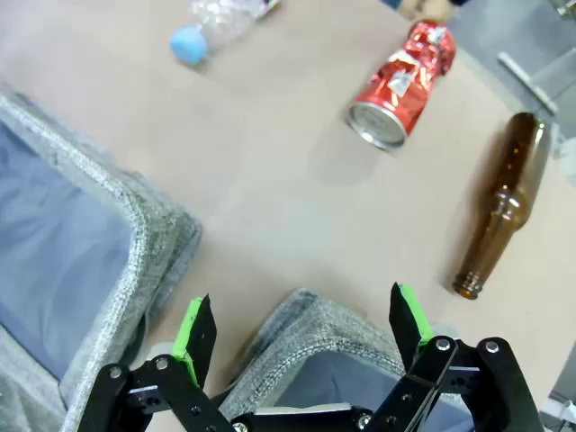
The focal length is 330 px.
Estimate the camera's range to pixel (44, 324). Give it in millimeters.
216mm
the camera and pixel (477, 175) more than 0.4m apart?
no
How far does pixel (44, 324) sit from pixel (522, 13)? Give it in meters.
1.976m
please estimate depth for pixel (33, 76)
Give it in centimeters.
23.6cm
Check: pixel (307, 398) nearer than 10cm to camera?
no
